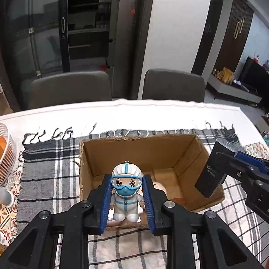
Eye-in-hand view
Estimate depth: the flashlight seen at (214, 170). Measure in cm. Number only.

13.0

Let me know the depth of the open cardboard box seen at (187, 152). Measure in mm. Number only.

305

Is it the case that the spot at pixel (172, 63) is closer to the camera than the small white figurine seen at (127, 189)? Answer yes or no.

no

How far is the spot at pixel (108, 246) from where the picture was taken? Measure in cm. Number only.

22.6

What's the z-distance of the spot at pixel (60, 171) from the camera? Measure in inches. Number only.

12.8

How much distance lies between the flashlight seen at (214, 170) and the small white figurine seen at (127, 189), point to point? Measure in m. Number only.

0.099

